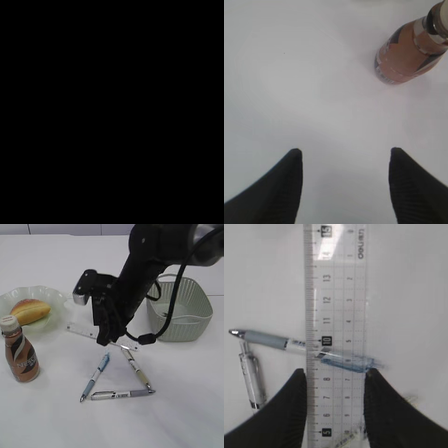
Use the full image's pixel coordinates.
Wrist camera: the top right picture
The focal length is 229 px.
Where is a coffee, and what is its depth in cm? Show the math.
Pixel: (417, 44)
Edge pixels: (418, 19), (445, 52)
Size in pixels = sqrt((445 - 418)^2 + (52 - 19)^2) = 43 px
Real size ≈ 3.9 cm
Depth = focal length * real size / size in pixels = 229 * 3.9 / 43 = 20.8 cm
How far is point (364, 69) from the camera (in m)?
0.311
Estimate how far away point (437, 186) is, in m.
0.082
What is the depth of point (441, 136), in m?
0.319
